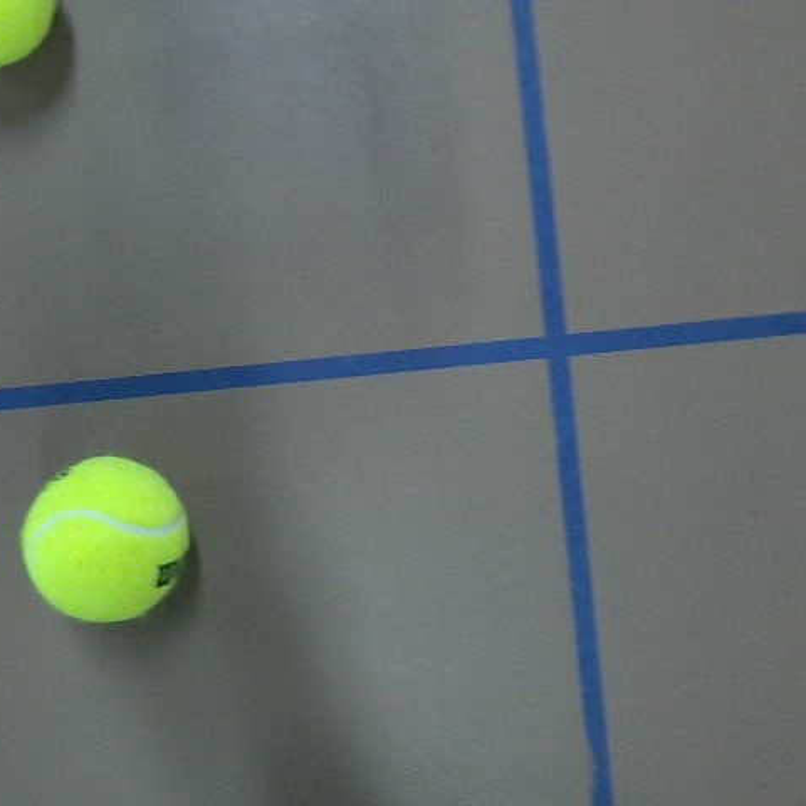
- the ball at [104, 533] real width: 66 mm
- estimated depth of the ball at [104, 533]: 301 mm
